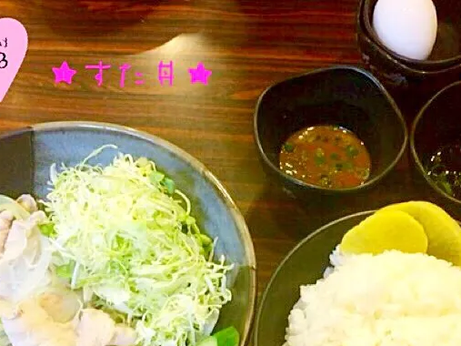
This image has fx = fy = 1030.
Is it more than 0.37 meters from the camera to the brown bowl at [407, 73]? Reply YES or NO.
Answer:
YES
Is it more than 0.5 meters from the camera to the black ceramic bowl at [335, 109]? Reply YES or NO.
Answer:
YES
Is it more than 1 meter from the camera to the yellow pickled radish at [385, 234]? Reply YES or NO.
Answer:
NO
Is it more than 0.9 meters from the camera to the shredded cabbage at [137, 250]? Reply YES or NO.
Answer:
NO
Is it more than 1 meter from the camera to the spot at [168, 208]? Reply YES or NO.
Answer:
NO
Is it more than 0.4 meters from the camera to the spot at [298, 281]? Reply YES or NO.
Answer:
YES
